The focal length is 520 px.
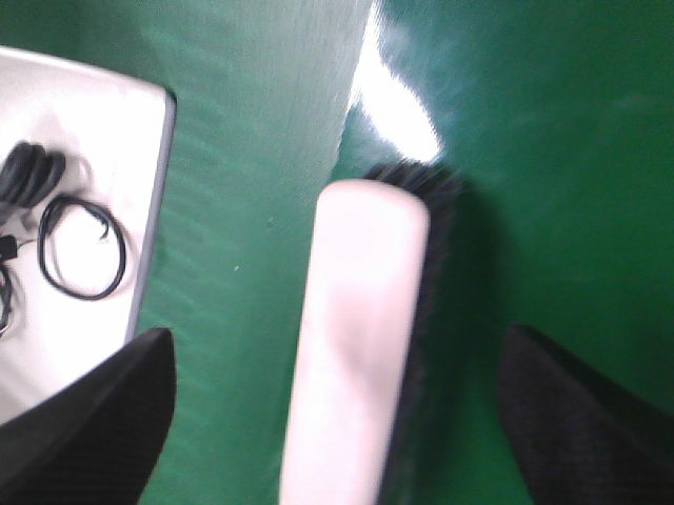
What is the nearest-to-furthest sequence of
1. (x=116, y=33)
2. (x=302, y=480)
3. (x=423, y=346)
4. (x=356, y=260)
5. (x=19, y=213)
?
(x=356, y=260)
(x=302, y=480)
(x=423, y=346)
(x=116, y=33)
(x=19, y=213)

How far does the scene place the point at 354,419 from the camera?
18.5 centimetres

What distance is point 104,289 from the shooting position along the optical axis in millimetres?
285

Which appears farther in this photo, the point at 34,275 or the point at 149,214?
the point at 34,275

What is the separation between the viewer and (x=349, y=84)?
0.221 metres

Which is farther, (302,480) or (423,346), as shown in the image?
(423,346)

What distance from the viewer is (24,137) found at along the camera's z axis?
11.65 inches

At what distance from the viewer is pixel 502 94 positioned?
0.200 metres

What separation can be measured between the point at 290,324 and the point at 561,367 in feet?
0.555

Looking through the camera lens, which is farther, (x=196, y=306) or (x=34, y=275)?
(x=34, y=275)

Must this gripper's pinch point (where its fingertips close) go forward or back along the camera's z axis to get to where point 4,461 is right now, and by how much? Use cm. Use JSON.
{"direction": "back", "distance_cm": 5.0}

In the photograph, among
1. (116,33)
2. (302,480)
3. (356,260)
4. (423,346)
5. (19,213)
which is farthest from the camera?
(19,213)

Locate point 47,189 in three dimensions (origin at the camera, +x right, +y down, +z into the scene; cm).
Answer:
(-15.2, -2.5, 27.5)

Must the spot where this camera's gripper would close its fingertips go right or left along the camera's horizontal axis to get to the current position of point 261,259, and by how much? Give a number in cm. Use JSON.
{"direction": "left", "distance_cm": 3.7}

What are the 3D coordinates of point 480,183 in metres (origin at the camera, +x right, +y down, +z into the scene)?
(0.057, -0.021, 0.208)

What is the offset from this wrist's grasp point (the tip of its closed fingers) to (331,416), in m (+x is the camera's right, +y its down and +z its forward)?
(-0.003, 0.035, 0.067)

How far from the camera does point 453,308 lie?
0.726 feet

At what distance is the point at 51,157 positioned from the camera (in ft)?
0.892

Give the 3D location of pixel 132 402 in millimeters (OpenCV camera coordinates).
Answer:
(-36, 29, 91)

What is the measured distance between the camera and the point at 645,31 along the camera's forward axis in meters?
0.179

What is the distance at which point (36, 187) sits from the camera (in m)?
0.271

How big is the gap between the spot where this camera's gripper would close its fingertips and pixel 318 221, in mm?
68

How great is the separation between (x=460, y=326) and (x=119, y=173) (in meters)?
0.187

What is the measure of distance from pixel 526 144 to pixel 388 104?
0.057 meters

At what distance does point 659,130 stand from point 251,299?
186 millimetres

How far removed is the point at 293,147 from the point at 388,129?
0.045 metres
